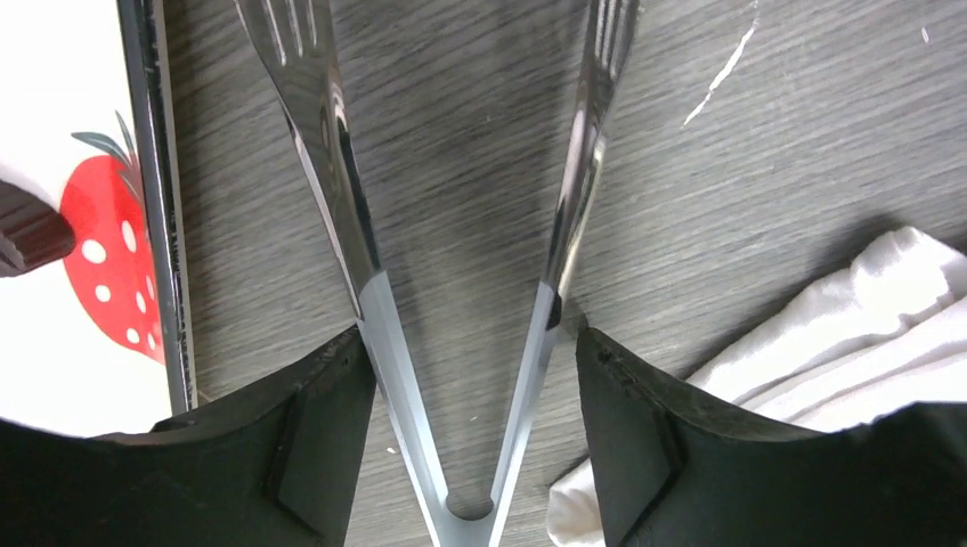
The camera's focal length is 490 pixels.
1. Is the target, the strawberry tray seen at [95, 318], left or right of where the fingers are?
left
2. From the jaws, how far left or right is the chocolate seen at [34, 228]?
4.6 inches left
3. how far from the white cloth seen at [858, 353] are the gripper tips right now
approximately 4.3 inches
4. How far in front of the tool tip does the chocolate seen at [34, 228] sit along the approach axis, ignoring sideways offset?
approximately 0.4 inches
